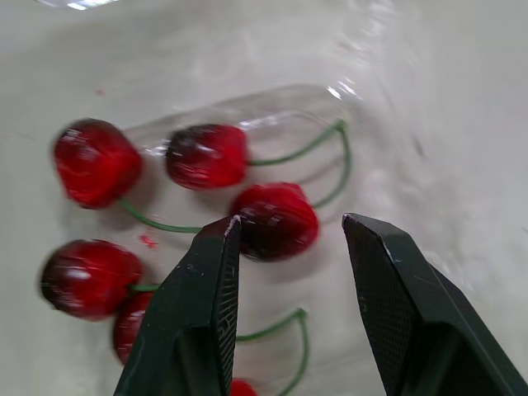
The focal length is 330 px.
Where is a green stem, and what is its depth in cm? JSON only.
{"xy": [173, 228], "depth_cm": 11.7}
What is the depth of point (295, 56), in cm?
12.8
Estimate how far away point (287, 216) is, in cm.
10.3
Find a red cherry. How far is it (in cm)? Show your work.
Pixel: (87, 278)
Edges: (49, 258), (126, 297)
Size in pixels = √((126 − 49)² + (297 − 258)²) = 86 px
Real size ≈ 2.6 cm
Distance = focal length × real size ÷ size in pixels = 330 × 2.6 ÷ 86 = 10.0 cm
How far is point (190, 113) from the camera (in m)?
0.126
